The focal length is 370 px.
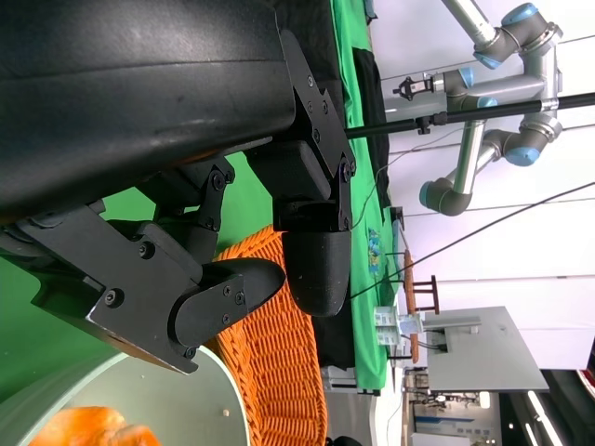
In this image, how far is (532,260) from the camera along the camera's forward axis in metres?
1.834

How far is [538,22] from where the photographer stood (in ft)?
4.339

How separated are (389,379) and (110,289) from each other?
4.542ft

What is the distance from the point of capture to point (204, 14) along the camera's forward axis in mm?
72

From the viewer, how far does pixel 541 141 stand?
1434 mm

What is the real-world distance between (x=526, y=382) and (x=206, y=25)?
1.374 meters

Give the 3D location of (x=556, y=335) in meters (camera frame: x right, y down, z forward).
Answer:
(1.358, 0.603, 1.923)

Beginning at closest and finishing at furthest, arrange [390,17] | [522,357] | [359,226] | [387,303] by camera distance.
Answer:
[359,226] < [387,303] < [522,357] < [390,17]

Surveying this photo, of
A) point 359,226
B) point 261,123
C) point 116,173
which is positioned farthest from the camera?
point 359,226

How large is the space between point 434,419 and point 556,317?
3524mm

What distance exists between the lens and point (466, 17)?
1.311m

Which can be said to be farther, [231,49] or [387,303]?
[387,303]

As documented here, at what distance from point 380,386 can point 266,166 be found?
96.6cm

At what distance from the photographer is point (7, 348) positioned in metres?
0.200

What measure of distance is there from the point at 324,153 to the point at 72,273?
0.260ft

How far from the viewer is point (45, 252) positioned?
6.9 cm

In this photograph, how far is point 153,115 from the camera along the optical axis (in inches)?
2.59

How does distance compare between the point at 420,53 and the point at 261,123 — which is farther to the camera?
the point at 420,53

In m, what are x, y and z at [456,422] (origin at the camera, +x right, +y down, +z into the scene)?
(1.980, 2.566, 4.632)

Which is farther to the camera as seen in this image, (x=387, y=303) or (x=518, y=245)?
(x=518, y=245)

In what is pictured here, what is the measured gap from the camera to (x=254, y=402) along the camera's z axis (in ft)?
1.404

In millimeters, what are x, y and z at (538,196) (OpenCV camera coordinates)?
(1180, -137, 1801)

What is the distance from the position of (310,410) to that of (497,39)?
1.493m
